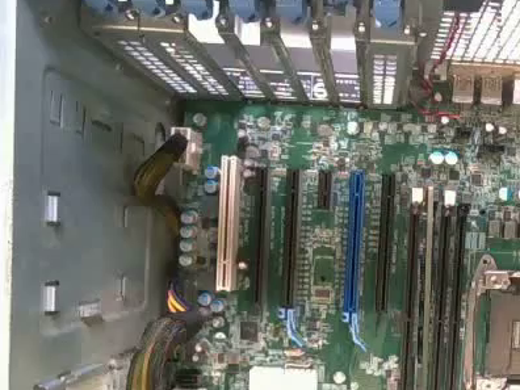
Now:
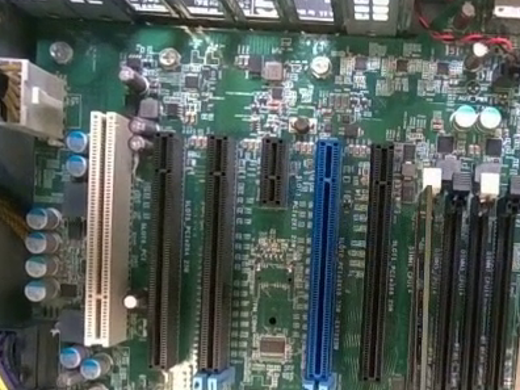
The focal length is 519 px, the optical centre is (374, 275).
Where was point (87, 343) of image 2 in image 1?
[217, 289]
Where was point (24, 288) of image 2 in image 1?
[178, 258]
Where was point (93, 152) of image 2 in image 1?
[223, 179]
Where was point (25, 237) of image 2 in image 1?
[179, 228]
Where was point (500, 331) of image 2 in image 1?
[458, 284]
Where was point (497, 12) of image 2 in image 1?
[454, 99]
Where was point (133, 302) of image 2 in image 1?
[243, 265]
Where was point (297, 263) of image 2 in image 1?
[338, 243]
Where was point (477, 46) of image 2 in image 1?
[443, 118]
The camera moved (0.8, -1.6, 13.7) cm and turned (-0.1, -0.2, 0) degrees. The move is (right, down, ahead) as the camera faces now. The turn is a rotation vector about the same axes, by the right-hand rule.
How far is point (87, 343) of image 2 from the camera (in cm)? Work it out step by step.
Same point in image 1: (217, 289)
Lens distortion: small
Without the rotation = (217, 289) rotated by (0.1, 0.2, 0) degrees = (219, 288)
Shift in x = 219 − 87 = 132 px
Pixels from centre = 219 − 374 = -155 px
Depth = (focal length × move right − pixels from centre × move ahead) ÷ shift = (519 × 0.8 − (-155) × 13.7) ÷ 132 = (415.2 − (-2123.5)) ÷ 132 = 2538.7 ÷ 132 = 19.2 cm
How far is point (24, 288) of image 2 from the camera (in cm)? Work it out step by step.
Same point in image 1: (178, 258)
Lens distortion: small
Without the rotation = (178, 258) rotated by (0.1, 0.2, 0) degrees = (180, 257)
Shift in x = 180 − 24 = 156 px
Pixels from centre = 180 − 374 = -194 px
Depth = (focal length × move right − pixels from centre × move ahead) ÷ shift = (519 × 0.8 − (-194) × 13.7) ÷ 156 = (415.2 − (-2657.8)) ÷ 156 = 3073 ÷ 156 = 19.7 cm
